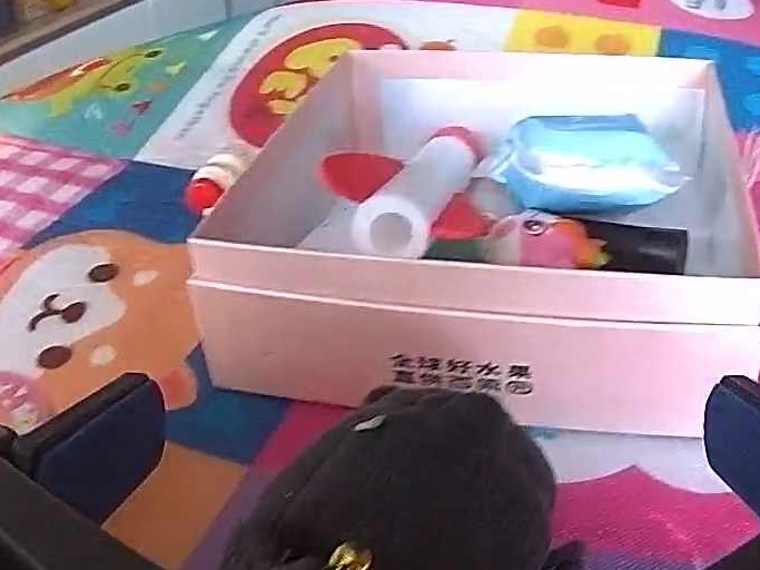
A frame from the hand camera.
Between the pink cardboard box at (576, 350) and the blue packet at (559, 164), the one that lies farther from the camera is the blue packet.
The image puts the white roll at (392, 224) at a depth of 12 inches.
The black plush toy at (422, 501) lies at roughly 6 inches from the camera.
